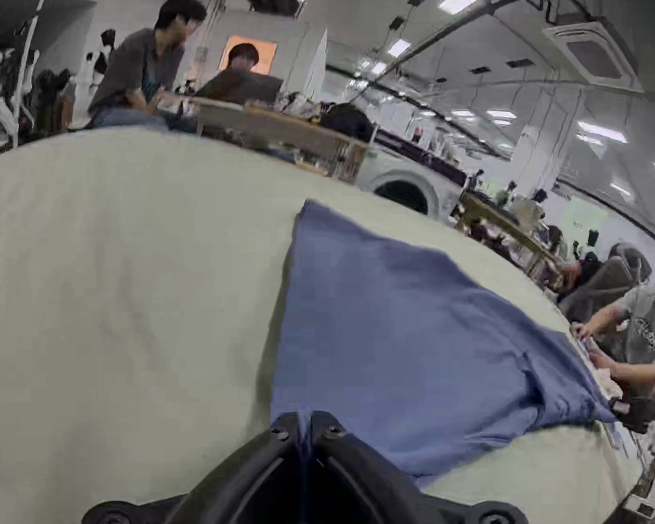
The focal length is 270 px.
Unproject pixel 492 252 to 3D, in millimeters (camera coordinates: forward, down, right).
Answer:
(1179, -68, 823)

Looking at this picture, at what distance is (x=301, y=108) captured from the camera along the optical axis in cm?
119.7

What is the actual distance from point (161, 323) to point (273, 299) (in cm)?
10.4

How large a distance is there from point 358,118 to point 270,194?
95.6 cm

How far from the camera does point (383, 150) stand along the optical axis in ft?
4.164

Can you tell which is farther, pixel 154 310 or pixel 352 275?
pixel 352 275

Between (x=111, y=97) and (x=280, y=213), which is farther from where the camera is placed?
(x=111, y=97)

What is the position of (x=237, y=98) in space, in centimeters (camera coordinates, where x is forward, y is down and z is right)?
(123.1, -90.1, -45.5)

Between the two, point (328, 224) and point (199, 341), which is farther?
point (328, 224)

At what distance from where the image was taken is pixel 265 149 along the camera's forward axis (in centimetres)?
177.7

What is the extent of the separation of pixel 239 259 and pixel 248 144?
1713mm

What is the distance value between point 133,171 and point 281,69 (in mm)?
6068

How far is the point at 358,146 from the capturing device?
1.181 metres

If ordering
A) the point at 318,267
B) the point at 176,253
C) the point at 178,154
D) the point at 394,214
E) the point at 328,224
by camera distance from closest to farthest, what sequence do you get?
the point at 176,253, the point at 318,267, the point at 328,224, the point at 178,154, the point at 394,214

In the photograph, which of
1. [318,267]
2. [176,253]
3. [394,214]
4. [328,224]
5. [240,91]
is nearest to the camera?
[176,253]

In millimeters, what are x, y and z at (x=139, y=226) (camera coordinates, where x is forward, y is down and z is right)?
(255, -48, -213)

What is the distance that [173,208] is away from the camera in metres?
0.315

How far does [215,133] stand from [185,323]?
1598 millimetres

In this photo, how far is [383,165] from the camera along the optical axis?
1306 millimetres

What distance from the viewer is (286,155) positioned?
6.016 ft

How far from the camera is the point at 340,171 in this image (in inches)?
55.81

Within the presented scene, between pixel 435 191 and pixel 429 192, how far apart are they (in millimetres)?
33

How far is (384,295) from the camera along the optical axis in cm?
30.0
